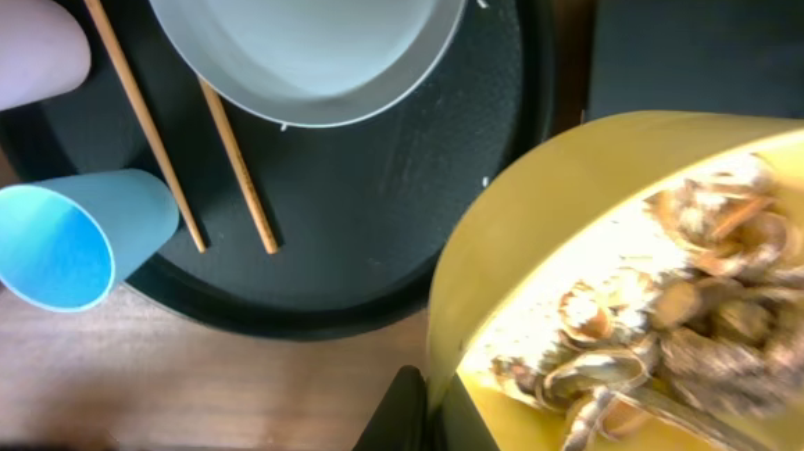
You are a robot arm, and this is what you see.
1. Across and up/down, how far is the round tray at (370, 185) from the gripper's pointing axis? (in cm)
Move 4.0 centimeters left and 3.3 centimeters down.
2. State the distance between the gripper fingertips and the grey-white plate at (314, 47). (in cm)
Distance is 24.5 centimeters.
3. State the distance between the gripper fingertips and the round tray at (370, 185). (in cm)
Distance is 22.7 centimeters.
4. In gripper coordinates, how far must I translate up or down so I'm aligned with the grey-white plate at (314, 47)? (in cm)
Go 5.6 centimeters up.
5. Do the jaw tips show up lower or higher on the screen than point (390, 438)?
The jaw tips are higher in the image.
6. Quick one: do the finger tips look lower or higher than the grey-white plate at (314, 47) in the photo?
The finger tips are lower in the photo.
